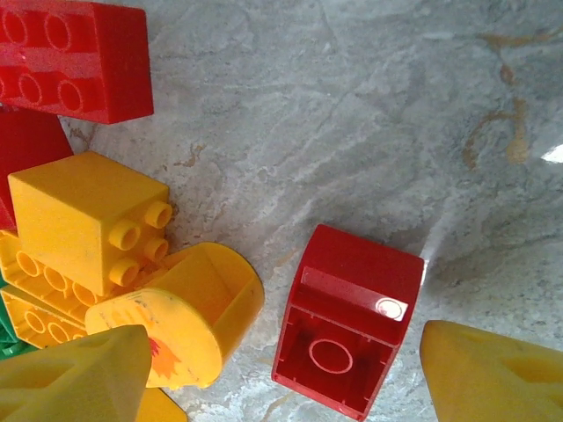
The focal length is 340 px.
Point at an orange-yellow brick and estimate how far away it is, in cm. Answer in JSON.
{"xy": [92, 215], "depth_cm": 10.2}
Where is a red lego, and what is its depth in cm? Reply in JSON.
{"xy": [354, 289], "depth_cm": 8.8}
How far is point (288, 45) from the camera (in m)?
0.09
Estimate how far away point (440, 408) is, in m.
0.09
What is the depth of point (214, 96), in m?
0.10
